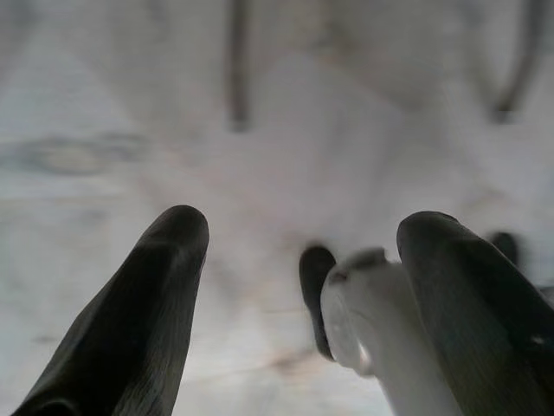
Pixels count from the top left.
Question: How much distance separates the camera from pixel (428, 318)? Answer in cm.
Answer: 8.8 cm

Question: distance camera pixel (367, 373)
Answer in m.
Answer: 0.226 m

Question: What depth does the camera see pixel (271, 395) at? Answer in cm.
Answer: 55.2 cm

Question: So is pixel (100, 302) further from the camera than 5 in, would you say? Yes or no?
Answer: No

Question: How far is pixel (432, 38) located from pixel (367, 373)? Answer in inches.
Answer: 27.6 in

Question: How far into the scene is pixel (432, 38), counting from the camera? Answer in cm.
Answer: 70.4 cm

